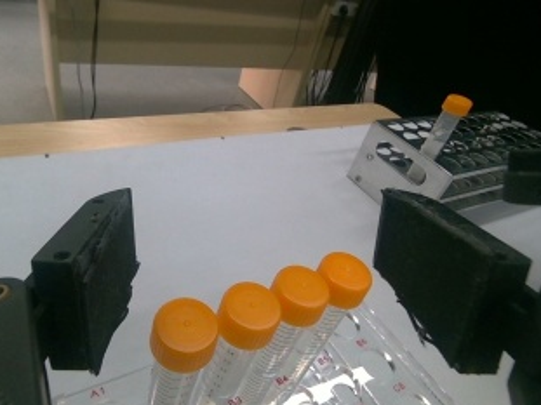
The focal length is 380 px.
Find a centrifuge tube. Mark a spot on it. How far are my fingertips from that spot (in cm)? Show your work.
Where the fingertips would meet: at (250, 215), depth ≈ 11.2 cm
Centrifuge tube: at (185, 320), depth ≈ 11.7 cm
Ahead = object depth - fingertip depth = 11.7 - 11.2 = 0.5 cm
Right of the fingertips ≈ -2.0 cm
Down from the fingertips ≈ 3.3 cm
Distance = sqrt(ahead^2 + right^2 + down^2) = sqrt(0.5^2 + (-2.0)^2 + 3.3^2) = 3.9 cm
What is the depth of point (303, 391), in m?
0.231
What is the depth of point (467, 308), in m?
0.075
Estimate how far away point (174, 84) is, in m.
2.272
